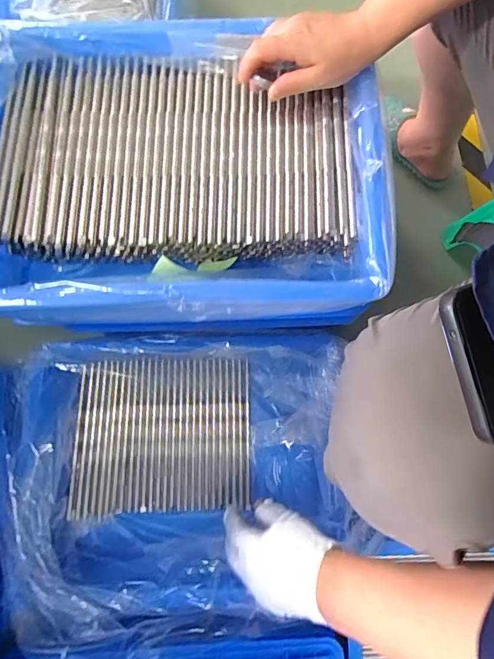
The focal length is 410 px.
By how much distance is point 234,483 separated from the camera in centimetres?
65.1

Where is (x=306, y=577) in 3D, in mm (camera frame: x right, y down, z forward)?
(59, 220, 413)

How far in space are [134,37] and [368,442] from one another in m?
0.45

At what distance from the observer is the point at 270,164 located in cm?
41.6

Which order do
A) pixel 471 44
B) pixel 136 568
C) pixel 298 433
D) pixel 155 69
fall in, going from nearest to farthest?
pixel 471 44
pixel 155 69
pixel 136 568
pixel 298 433

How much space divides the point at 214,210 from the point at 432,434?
11.61 inches

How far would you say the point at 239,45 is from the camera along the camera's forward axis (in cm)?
39.9

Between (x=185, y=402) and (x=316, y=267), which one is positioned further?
(x=185, y=402)

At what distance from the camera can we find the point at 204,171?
1.407 feet

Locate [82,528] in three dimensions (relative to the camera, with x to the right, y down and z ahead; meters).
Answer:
(-0.220, 0.266, 0.667)

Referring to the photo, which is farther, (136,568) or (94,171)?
(136,568)

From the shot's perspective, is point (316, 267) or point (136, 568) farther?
point (136, 568)

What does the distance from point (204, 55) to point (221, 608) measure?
0.62 metres

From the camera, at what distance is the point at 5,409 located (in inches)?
23.71

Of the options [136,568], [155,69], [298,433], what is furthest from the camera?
[298,433]

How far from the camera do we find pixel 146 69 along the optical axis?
17.03 inches

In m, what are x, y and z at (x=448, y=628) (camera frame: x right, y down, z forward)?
(0.131, 0.186, 0.280)

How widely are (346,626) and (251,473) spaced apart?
30.2cm

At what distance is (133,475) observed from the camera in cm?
67.1

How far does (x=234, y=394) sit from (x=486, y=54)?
545mm

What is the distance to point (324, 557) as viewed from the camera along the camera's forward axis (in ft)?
1.30

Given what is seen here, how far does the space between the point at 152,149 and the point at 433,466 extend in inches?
15.61

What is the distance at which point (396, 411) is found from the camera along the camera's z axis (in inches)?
10.79
